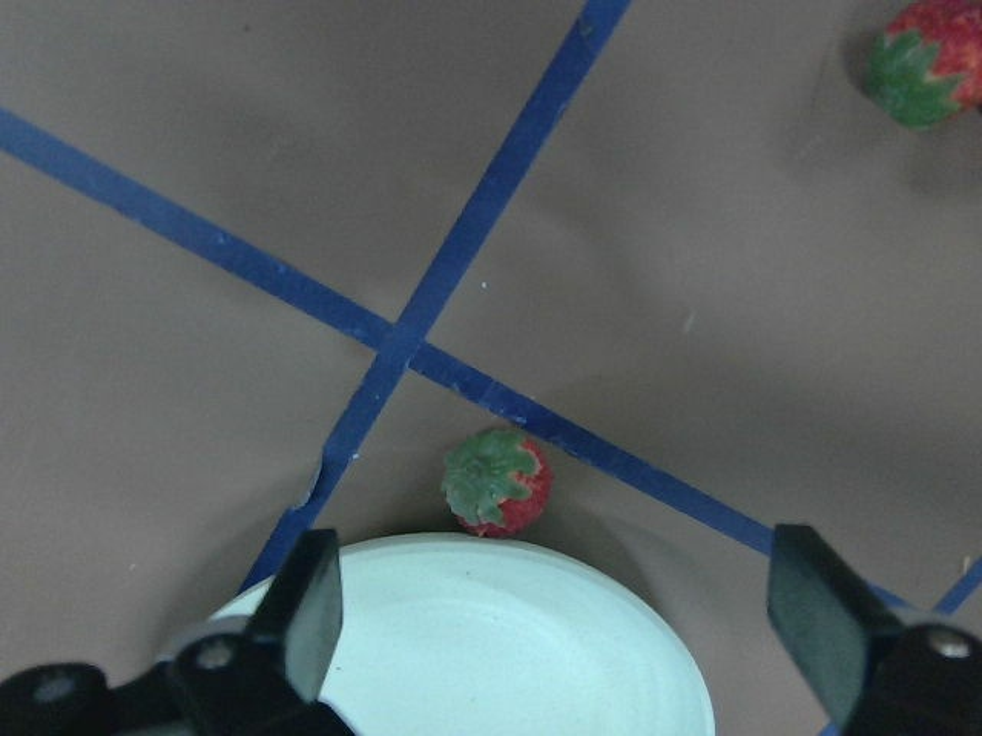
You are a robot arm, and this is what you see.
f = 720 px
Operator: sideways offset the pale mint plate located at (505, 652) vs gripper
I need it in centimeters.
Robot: Left: 1.2 centimeters
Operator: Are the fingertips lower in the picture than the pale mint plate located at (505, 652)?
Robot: No
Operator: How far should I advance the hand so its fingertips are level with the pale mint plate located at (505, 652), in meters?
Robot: 0.074 meters
